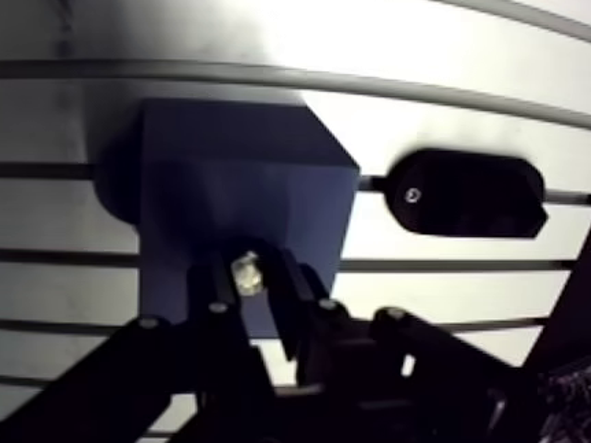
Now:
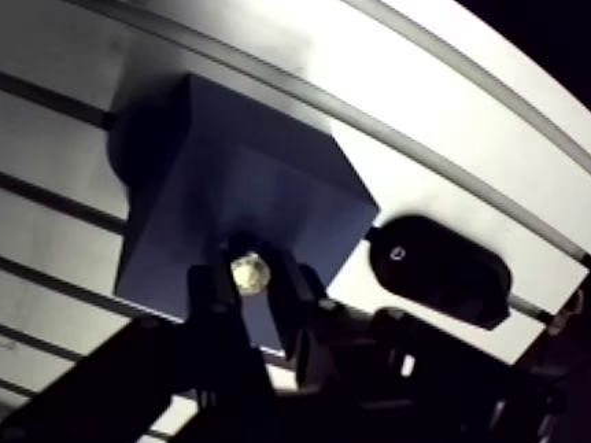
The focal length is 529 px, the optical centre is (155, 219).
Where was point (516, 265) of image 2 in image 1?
[541, 160]
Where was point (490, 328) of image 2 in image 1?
[533, 236]
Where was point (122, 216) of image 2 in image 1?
[135, 250]
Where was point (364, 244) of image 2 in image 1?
[375, 197]
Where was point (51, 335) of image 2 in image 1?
hidden
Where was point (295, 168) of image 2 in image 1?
[257, 168]
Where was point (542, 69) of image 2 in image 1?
out of view
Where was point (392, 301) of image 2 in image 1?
[429, 239]
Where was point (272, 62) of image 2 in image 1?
[216, 59]
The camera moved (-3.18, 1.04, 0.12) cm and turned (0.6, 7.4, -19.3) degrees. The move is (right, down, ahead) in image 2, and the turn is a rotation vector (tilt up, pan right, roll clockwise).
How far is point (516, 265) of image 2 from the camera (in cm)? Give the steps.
In image 1: (541, 160)
Lens distortion: too large to triangulate
Depth by eye ≈ 26.4 cm
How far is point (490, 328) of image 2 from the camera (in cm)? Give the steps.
In image 1: (533, 236)
Lens distortion: too large to triangulate
Depth by eye ≈ 24.2 cm
